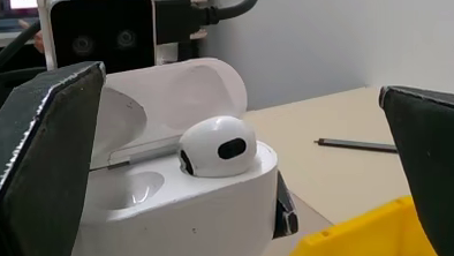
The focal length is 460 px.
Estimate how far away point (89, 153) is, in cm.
8.6
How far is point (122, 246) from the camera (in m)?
0.12
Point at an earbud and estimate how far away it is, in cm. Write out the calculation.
Pixel: (216, 147)
Endpoints: (179, 147), (256, 147)
Size in the image = 256 - 179 = 77 px
Actual size: about 2.3 cm
Distance from the camera = focal length * actual size / size in the image = 460 * 2.3 / 77 = 13.7 cm
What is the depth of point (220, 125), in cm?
13.5
